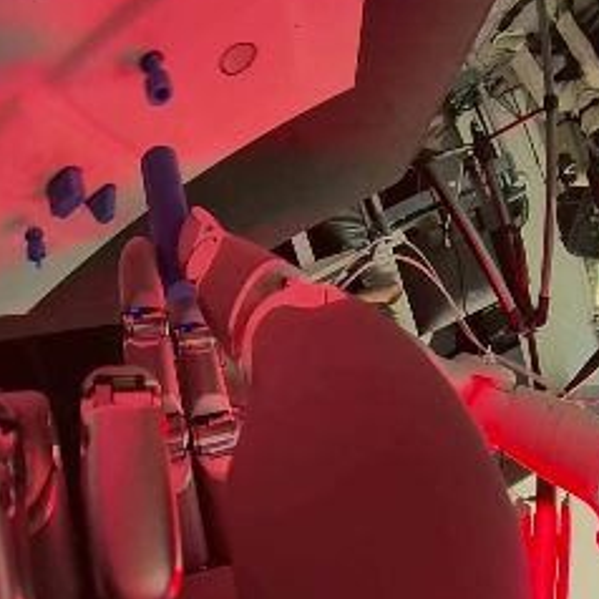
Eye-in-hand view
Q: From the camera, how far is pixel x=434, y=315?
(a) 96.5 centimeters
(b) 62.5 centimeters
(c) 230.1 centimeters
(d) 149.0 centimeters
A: d
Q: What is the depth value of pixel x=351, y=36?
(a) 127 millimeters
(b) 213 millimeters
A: b
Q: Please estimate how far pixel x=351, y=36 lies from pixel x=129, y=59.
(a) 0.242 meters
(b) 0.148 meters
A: b
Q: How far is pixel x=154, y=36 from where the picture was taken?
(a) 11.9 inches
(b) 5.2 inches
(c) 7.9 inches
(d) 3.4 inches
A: b
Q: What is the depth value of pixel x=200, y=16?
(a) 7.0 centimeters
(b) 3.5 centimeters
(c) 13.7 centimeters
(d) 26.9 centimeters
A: c
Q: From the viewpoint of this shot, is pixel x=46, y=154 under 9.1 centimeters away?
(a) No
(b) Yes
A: a
